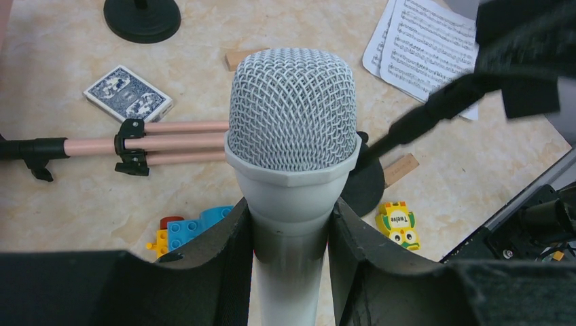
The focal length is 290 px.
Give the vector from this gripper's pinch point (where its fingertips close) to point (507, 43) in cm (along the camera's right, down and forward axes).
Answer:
(11.5, -8.3, 0.6)

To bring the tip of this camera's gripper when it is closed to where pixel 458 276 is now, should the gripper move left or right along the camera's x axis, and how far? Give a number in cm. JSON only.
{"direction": "right", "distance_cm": 2.1}

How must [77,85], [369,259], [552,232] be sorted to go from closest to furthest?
[369,259], [77,85], [552,232]

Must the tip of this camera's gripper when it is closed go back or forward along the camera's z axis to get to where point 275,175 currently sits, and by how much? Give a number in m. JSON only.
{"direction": "back", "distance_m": 0.060}

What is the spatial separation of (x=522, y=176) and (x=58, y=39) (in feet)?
2.596

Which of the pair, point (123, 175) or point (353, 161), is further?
point (123, 175)

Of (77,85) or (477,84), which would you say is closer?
(477,84)

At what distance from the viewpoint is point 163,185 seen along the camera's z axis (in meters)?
0.374

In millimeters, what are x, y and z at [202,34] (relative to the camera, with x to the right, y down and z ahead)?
(-148, -211, 480)

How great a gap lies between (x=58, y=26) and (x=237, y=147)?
1.642 feet

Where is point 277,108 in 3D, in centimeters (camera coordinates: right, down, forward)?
(-0.5, -1.6, 8.6)

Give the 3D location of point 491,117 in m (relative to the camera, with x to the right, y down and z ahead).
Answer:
(0.391, -0.089, 0.572)

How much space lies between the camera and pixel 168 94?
42.4 cm

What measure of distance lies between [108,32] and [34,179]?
0.783 feet

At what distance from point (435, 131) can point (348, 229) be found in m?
0.491

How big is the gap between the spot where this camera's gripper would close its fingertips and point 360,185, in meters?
0.212

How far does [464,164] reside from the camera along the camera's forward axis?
0.511 metres

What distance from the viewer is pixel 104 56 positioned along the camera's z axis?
0.422 meters

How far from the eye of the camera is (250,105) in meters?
0.088

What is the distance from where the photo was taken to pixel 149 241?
1.134 feet

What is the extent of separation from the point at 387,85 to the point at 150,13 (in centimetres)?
41.3

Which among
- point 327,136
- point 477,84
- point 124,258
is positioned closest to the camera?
point 124,258

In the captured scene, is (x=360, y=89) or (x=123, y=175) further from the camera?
(x=360, y=89)

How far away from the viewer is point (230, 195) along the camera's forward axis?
390 mm

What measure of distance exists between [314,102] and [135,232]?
0.337 m

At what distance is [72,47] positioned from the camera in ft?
1.362

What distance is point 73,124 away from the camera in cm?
37.5
